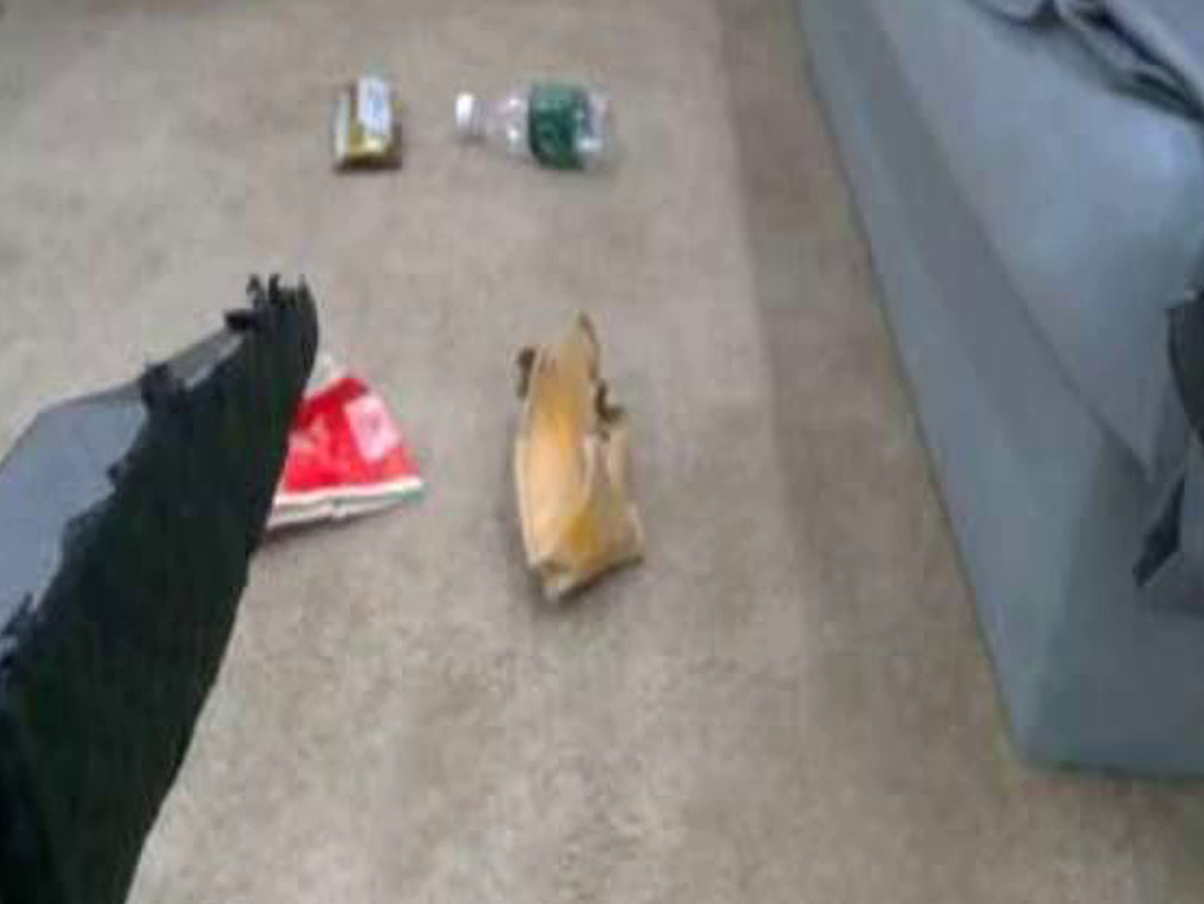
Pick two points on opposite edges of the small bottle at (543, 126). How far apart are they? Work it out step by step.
Actual span ≈ 17.8 cm
Edge pixels: (457, 126), (609, 126)
Span in the image = 609 - 457 = 152 px
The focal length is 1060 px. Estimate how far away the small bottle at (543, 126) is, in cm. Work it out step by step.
Distance from the camera = focal length × actual span / span in the image = 1060 × 17.8 / 152 = 124.1 cm
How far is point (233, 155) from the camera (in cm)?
113.0
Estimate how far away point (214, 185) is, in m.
1.068
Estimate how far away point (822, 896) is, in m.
0.554
